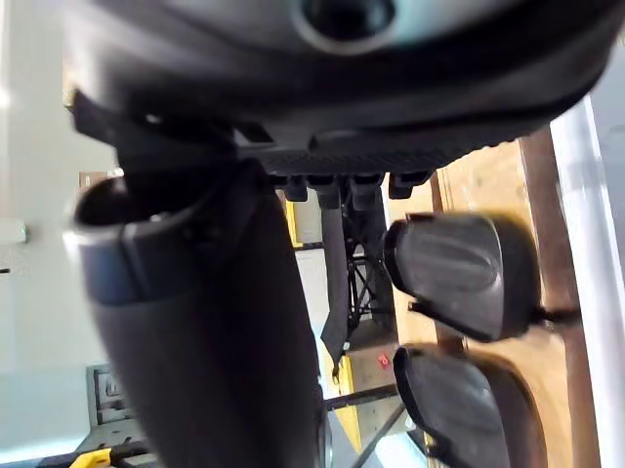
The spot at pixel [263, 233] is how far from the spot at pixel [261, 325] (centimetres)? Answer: 1.9
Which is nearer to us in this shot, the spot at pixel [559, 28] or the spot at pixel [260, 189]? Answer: spot at pixel [559, 28]
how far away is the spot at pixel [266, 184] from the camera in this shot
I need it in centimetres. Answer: 6.6
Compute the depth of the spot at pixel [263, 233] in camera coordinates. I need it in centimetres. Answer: 6.4
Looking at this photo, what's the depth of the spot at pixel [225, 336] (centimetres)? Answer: 5.4
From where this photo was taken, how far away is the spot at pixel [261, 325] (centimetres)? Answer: 6.2
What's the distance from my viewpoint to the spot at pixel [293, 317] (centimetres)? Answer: 7.2
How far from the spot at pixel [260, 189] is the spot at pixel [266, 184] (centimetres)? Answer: 0.3
